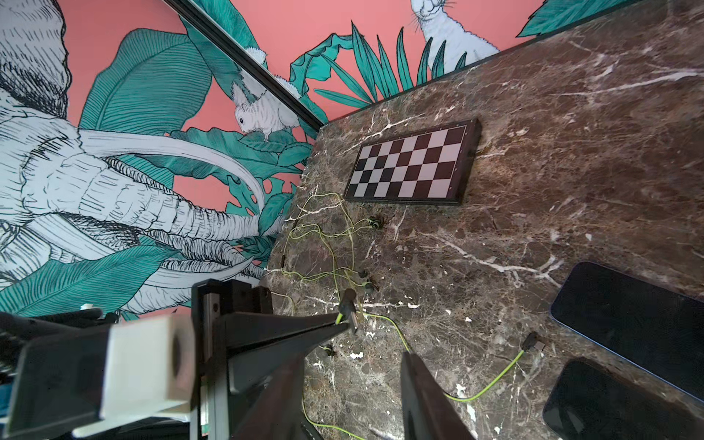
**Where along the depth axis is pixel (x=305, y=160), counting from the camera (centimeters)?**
Around 92.7cm.

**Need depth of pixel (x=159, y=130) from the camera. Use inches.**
It's 25.3in away.

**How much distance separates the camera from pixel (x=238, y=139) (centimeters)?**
That's 77.1cm.

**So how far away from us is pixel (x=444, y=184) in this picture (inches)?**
Its depth is about 16.0in.

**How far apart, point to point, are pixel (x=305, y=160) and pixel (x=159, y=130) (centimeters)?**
Roughly 43.7cm.

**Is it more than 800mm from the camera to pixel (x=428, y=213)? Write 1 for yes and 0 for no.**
0

